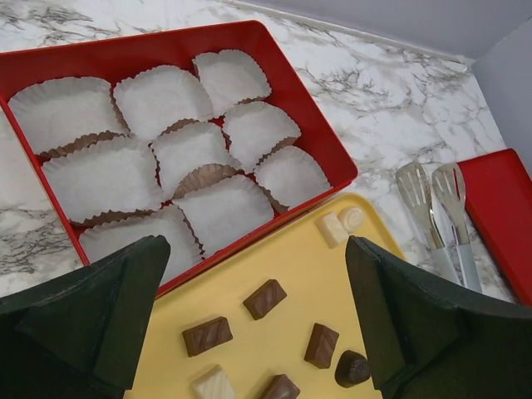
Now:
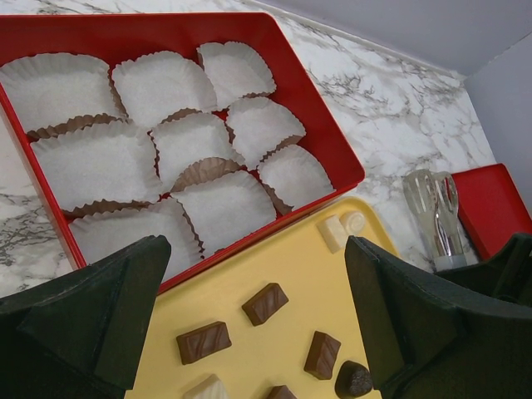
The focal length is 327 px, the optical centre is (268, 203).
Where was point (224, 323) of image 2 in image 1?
[225, 318]
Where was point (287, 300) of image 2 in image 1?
[285, 295]
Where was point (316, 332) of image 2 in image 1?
[315, 325]
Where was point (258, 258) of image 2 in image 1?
[258, 257]
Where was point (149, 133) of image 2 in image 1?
[149, 145]
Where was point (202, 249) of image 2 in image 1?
[202, 251]
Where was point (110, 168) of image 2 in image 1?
[116, 180]
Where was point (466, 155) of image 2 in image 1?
[473, 142]
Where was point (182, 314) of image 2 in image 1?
[187, 311]
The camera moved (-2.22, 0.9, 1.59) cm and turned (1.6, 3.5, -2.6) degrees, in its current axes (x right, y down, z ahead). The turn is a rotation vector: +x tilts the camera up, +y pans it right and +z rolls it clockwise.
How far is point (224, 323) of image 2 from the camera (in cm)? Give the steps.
Same point in image 1: (225, 318)
Lens distortion: small
Without the rotation = (225, 318) rotated by (-1.6, -3.5, 2.6) degrees = (198, 327)
Disparity in x = 198 - 224 = -26 px
Pixels from centre = 198 - 268 = -70 px
Depth = (focal length × move right - pixels from centre × move ahead) / disparity = (327 × (-2.22) - (-70) × 1.59) / (-26) = (-725.94 - (-111.3)) / (-26) = -614.64 / (-26) = 23.6 cm
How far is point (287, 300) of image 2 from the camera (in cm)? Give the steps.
Same point in image 1: (285, 295)
Lens distortion: small
Without the rotation = (285, 295) rotated by (-1.6, -3.5, 2.6) degrees = (261, 305)
Disparity in x = 261 - 287 = -26 px
Pixels from centre = 261 - 268 = -7 px
Depth = (focal length × move right - pixels from centre × move ahead) / disparity = (327 × (-2.22) - (-7) × 1.59) / (-26) = (-725.94 - (-11.13)) / (-26) = -714.81 / (-26) = 27.5 cm
